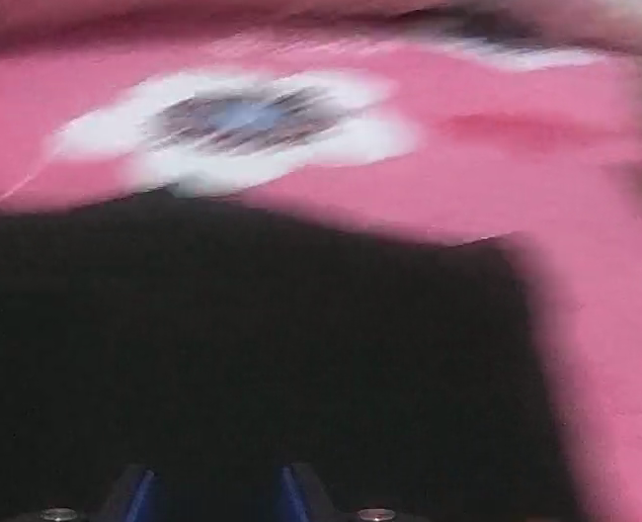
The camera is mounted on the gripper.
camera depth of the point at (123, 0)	68 cm
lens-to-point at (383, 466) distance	22 cm
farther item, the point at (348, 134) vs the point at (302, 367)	The point at (348, 134)
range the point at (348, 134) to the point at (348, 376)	29 cm
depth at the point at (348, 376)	26 cm
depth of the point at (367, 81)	63 cm
